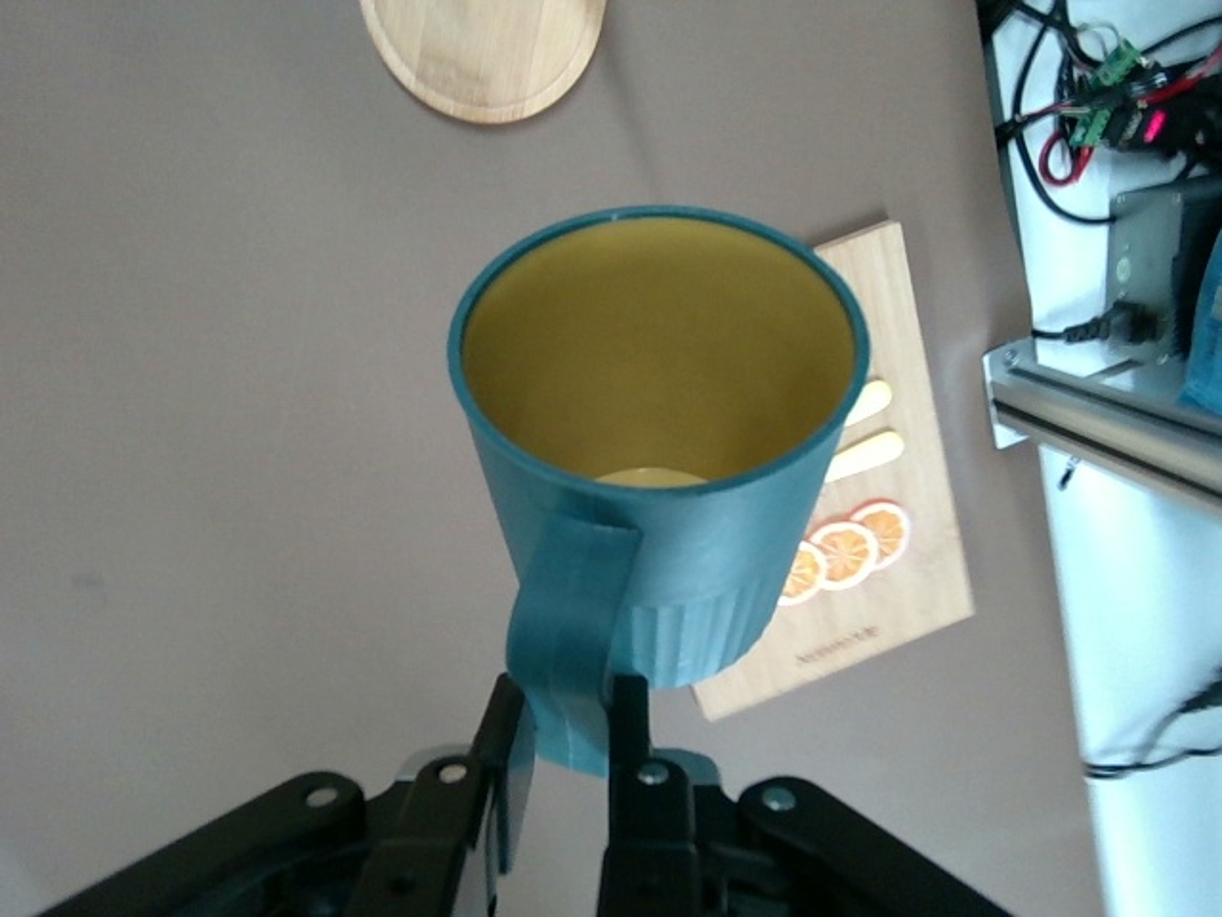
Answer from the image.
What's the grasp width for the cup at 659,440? 6.5 cm.
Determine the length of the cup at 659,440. 10.7 cm.
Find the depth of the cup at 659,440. 21.7 cm.
